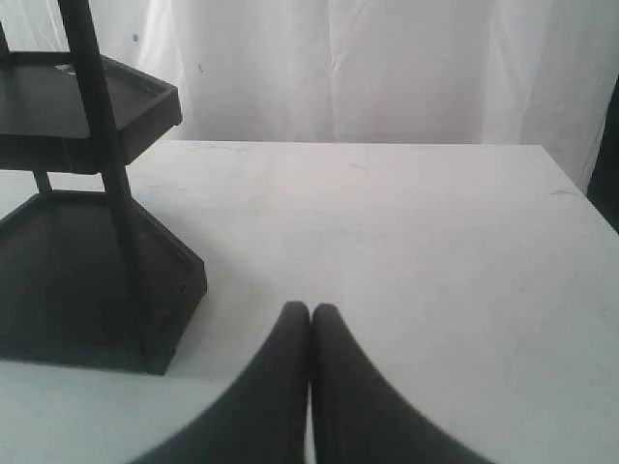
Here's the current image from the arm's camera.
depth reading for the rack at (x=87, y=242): 0.439 m
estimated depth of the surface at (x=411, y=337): 0.345 m
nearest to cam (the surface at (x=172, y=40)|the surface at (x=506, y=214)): The surface at (x=506, y=214)
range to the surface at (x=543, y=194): 0.522 m
